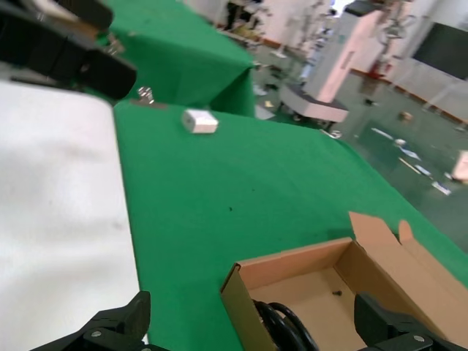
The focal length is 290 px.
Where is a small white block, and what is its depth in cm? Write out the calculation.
Pixel: (200, 121)
Endpoints: (181, 121), (218, 121)
Apparent size = 218 - 181 = 37 px
Real size: about 7.1 cm
Distance from the camera = focal length * real size / apparent size = 290 * 7.1 / 37 = 55.6 cm
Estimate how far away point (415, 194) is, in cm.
270.4
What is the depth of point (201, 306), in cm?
27.6
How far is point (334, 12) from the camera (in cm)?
520.4
